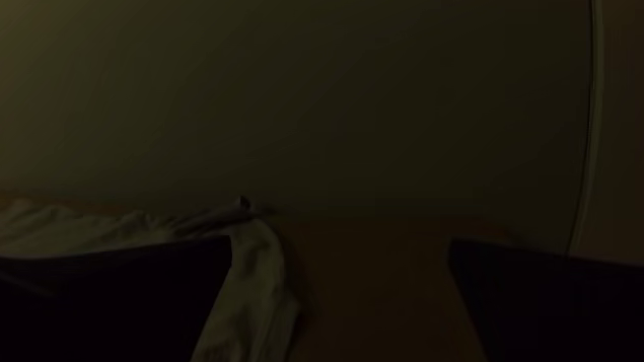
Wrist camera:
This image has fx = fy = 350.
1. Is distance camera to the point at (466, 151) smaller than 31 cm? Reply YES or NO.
NO
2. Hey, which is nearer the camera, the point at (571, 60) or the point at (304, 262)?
the point at (304, 262)
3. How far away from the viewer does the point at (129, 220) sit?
50.9 cm
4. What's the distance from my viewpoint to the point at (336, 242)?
47.4 cm
